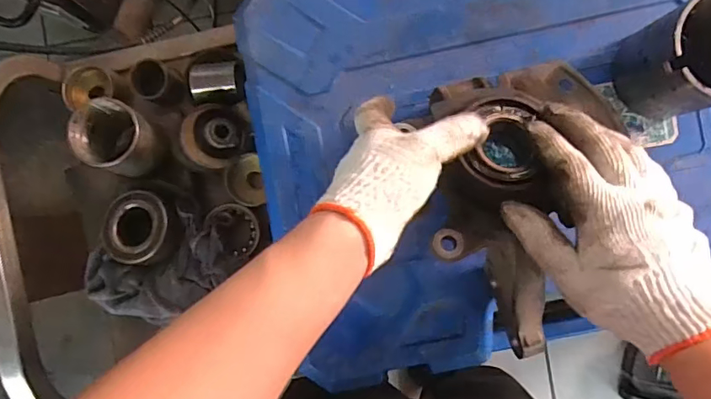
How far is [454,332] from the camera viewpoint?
0.470 metres

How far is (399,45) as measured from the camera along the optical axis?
484 mm

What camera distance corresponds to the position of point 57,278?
78.7 centimetres

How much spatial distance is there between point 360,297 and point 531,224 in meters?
0.194

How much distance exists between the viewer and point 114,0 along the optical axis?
119.3 centimetres

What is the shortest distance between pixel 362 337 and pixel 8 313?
337 millimetres

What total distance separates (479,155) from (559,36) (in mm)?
197

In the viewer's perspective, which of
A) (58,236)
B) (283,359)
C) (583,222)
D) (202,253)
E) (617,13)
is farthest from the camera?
(58,236)

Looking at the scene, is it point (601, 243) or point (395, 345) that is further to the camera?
point (395, 345)

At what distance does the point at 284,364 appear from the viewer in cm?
28.3

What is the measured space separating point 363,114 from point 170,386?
0.767ft

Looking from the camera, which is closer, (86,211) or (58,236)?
(86,211)

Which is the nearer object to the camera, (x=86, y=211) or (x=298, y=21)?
(x=298, y=21)

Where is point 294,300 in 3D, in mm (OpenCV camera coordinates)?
(-34, 57, 279)

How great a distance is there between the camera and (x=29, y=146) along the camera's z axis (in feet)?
3.948

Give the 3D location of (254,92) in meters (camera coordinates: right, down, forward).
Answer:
(-0.098, -0.105, 0.485)

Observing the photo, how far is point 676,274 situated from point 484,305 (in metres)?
0.194

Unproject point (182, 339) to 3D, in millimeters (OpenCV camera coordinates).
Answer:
(-89, 72, 256)

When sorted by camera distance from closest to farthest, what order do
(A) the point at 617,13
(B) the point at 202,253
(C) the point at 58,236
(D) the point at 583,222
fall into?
(D) the point at 583,222, (A) the point at 617,13, (B) the point at 202,253, (C) the point at 58,236

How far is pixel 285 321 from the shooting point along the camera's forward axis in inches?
10.95

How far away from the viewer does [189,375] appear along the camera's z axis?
0.249 meters

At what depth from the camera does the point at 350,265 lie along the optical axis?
0.300 metres

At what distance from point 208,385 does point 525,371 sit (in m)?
1.201
